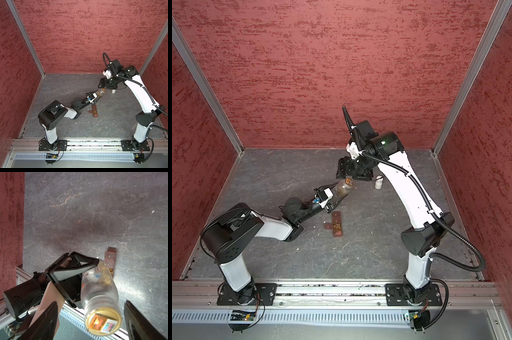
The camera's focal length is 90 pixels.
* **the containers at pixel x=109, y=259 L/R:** Right.
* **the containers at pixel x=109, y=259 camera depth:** 35.6 centimetres.
